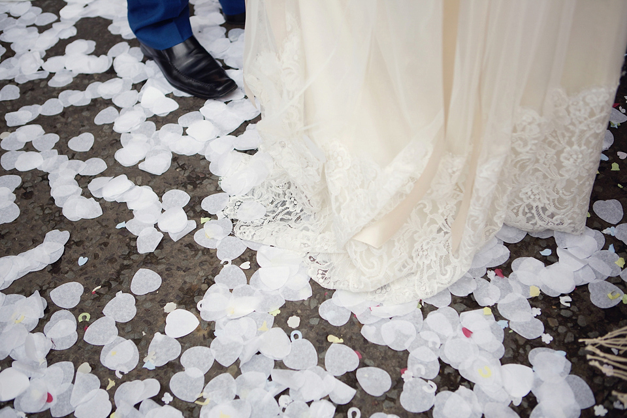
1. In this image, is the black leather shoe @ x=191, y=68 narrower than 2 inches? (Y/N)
N.
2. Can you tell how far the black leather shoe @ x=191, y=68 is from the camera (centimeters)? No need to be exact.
154 centimeters.
